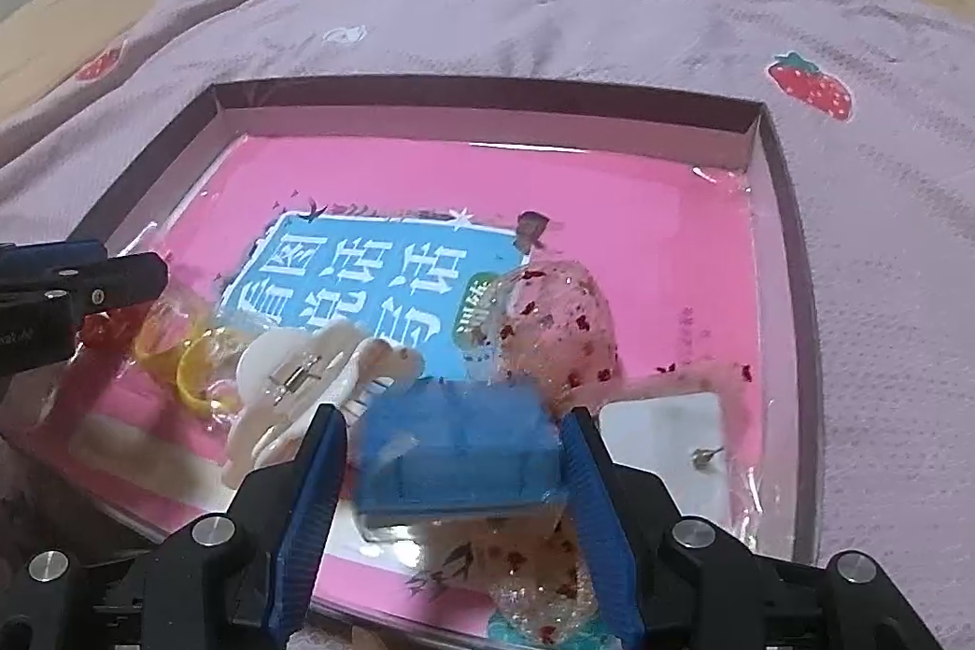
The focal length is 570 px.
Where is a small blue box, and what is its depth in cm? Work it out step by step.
Location: (444, 448)
Edge pixels: (358, 459), (558, 438)
Size in the image = √((558 − 358)² + (459 − 438)²) = 201 px
True size ≈ 3.9 cm
Depth = focal length × true size / size in the image = 570 × 3.9 / 201 = 11.1 cm
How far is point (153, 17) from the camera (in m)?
0.484
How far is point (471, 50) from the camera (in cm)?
33.7
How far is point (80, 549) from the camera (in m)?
0.166
